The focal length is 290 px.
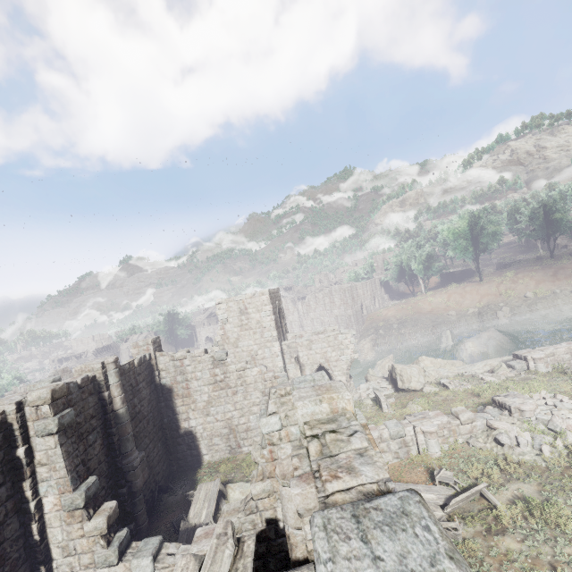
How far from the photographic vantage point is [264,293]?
22812mm

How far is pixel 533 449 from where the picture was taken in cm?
1170

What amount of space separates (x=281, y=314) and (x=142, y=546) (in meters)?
18.7

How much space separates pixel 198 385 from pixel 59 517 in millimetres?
9429

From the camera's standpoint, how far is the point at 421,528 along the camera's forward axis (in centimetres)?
167

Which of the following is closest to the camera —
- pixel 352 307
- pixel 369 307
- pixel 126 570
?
pixel 126 570

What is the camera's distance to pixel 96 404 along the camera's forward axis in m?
12.5

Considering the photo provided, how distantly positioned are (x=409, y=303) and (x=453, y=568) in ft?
177

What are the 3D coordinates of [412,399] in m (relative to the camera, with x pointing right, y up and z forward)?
(8.37, -7.54, 18.92)

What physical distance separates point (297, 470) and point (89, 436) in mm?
11692

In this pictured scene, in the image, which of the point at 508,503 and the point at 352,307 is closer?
the point at 508,503

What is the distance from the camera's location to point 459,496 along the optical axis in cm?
996

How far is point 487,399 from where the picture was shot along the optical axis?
16188 mm

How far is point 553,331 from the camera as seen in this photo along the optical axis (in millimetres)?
33125

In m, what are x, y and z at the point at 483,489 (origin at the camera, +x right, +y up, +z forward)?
(7.07, -7.29, 10.26)

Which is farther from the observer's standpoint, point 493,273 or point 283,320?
point 493,273

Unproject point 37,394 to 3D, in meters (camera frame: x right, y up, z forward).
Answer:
(-7.79, -3.40, 8.95)

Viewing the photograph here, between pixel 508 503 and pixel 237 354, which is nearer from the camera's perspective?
pixel 508 503

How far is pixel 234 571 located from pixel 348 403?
270 centimetres

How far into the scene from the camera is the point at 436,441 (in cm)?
1304

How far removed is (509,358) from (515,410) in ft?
33.3

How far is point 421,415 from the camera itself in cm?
1427

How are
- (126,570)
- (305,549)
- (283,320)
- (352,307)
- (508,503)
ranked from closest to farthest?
(305,549), (126,570), (508,503), (283,320), (352,307)
